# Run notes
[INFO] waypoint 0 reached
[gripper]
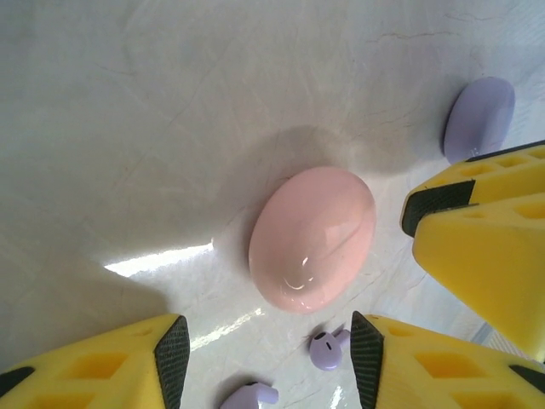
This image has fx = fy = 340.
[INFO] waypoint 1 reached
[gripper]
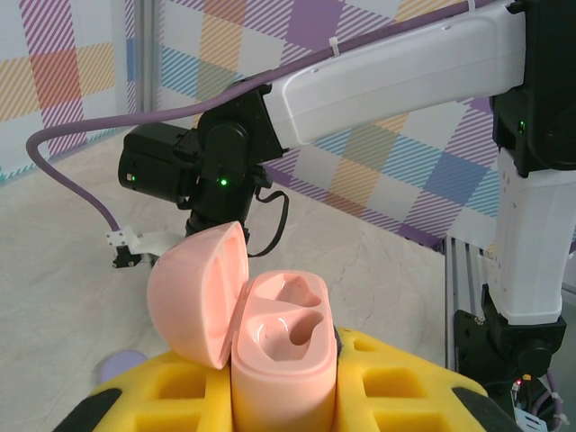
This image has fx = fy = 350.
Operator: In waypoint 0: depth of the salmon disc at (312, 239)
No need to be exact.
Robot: 95 millimetres.
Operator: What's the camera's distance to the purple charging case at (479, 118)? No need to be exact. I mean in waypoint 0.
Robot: 160 millimetres.
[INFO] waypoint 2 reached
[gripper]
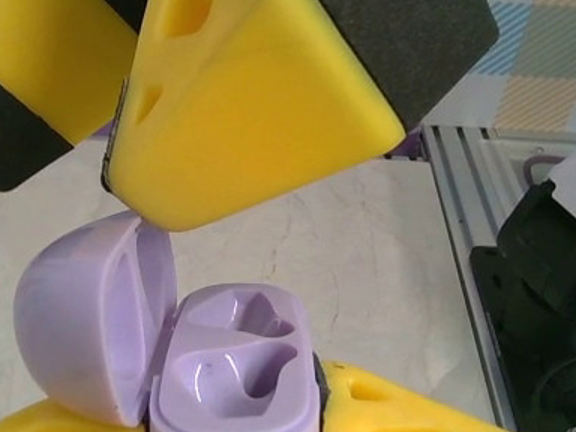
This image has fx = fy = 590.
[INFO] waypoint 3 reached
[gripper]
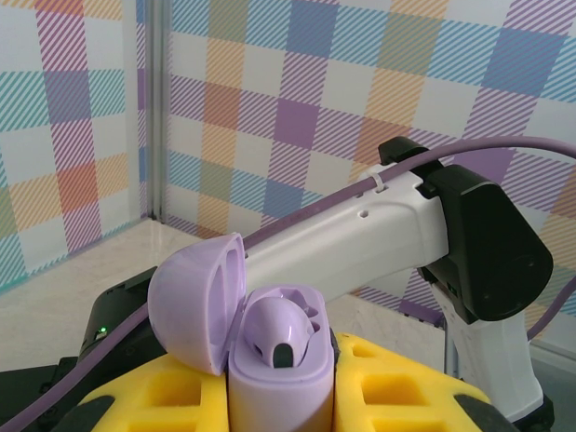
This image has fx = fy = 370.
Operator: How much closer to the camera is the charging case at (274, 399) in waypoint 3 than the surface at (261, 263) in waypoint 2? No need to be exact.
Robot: 503 millimetres.
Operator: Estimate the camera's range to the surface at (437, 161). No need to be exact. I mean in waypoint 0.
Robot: 185 millimetres.
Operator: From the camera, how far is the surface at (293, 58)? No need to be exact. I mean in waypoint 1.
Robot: 674 millimetres.
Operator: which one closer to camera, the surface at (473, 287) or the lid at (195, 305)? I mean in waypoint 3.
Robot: The lid at (195, 305).
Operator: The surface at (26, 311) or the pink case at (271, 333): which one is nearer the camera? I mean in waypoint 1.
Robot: The pink case at (271, 333).
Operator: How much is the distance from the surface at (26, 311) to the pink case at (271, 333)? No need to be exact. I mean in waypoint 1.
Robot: 444 millimetres.
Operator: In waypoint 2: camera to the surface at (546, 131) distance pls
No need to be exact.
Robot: 758 millimetres.
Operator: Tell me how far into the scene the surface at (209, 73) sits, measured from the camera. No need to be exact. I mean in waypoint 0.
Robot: 77 millimetres.
